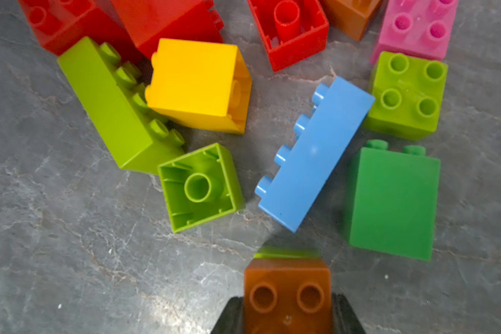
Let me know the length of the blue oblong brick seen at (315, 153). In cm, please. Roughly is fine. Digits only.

6

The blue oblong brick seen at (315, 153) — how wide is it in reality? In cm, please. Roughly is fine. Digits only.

2

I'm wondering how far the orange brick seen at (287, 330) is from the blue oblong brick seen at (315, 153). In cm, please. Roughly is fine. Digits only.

6

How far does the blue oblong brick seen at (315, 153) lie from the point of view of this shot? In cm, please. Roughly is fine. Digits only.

10

